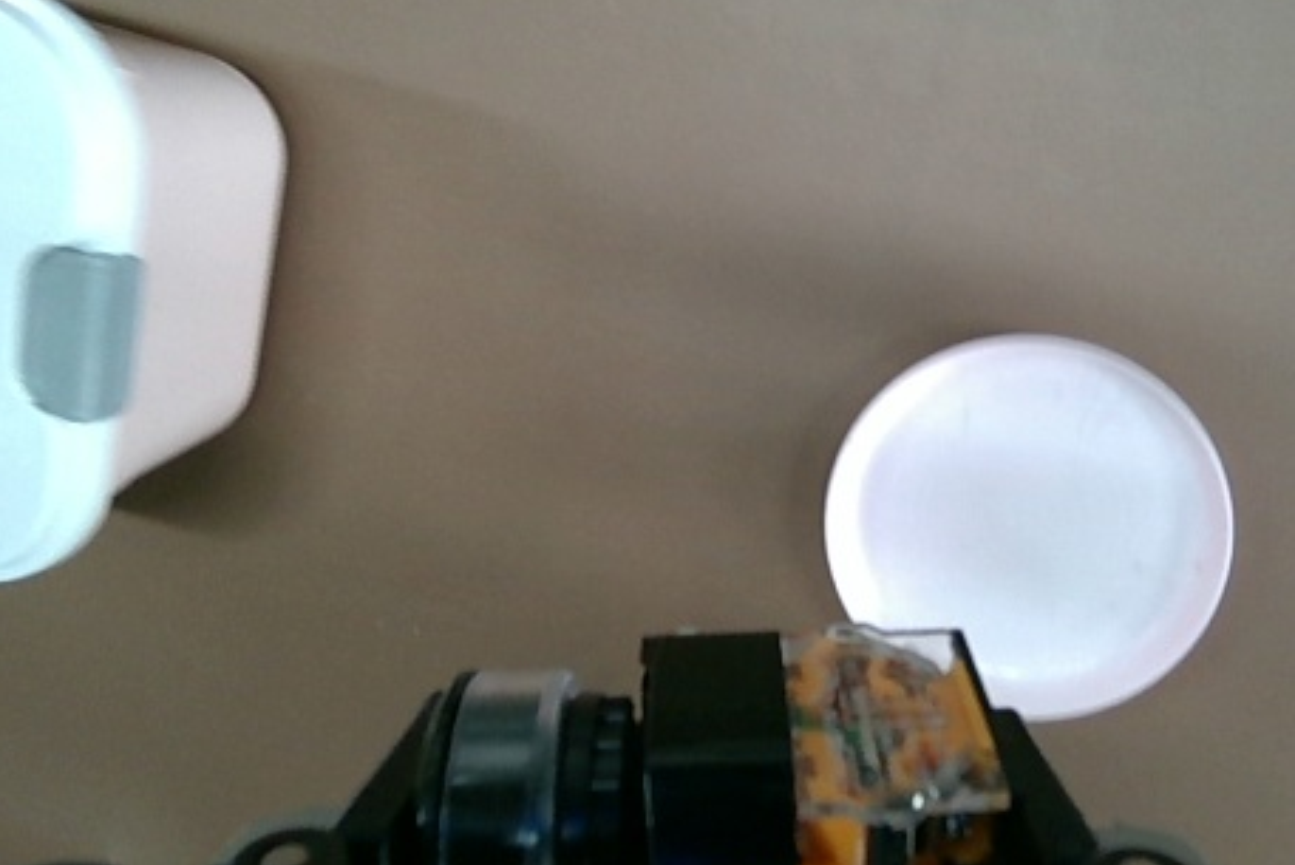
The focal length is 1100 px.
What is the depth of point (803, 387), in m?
0.53
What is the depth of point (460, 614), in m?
0.58
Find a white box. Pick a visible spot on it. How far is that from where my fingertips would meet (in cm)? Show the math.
Where the fingertips would meet: pixel (736, 748), depth ≈ 16.4 cm
White box: pixel (86, 171), depth ≈ 38.8 cm
Ahead = object depth - fingertip depth = 38.8 - 16.4 = 22.4 cm
Right of the fingertips ≈ -24.7 cm
Down from the fingertips ≈ -12.3 cm
Straight-line distance = √(ahead² + right² + down²) = √(22.4² + (-24.7)² + (-12.3)²) = 35.5 cm
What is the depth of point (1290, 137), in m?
0.47
